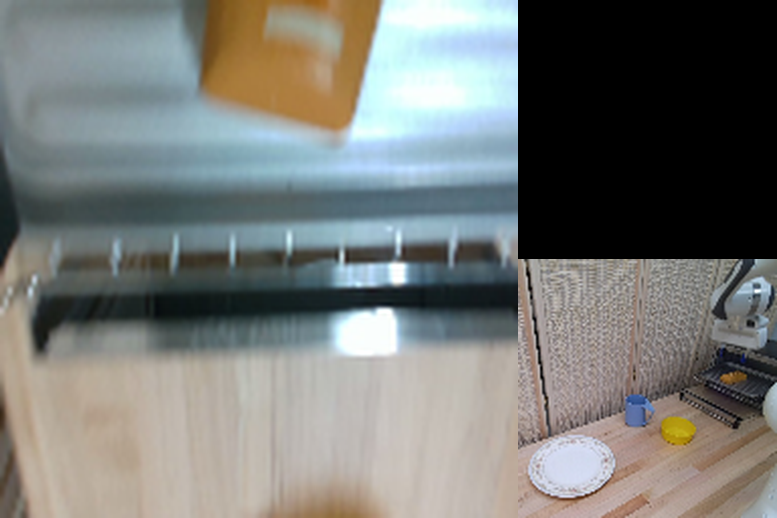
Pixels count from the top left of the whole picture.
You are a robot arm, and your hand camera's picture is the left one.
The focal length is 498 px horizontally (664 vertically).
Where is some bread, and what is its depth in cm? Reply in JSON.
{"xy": [285, 58], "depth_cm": 13.3}
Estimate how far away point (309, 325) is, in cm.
26.1
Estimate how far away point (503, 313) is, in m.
0.272
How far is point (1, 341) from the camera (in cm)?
27.3
